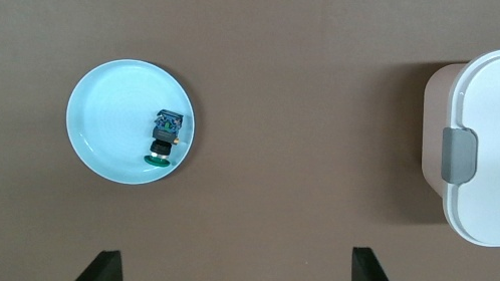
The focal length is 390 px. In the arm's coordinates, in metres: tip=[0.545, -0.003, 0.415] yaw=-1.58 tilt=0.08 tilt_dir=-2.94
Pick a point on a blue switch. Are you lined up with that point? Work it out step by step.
Blue switch: at (166, 135)
Spot straight below the gripper: (252, 102)
Error right in the picture ≈ -0.124 m
Error up in the picture ≈ -0.040 m
Picture right, in the arm's axes = (cos(yaw), sin(yaw)) = (cos(-1.58), sin(-1.58)) = (-0.009, -1.000)
Picture up, in the arm's axes = (-sin(yaw), cos(yaw)) = (1.000, -0.009)
Move = error right × picture right + error up × picture up = -0.124 × (-0.009, -1.000) + (-0.040) × (1.000, -0.009) = (-0.039, 0.124) m
New position = tip + move = (0.545, -0.003) + (-0.039, 0.124) = (0.506, 0.121) m
Length of the move = √((-0.039)² + 0.124²) = 0.130 m
Lined up (within 0.02 m)? 0.130 ≥ 0.02, so no
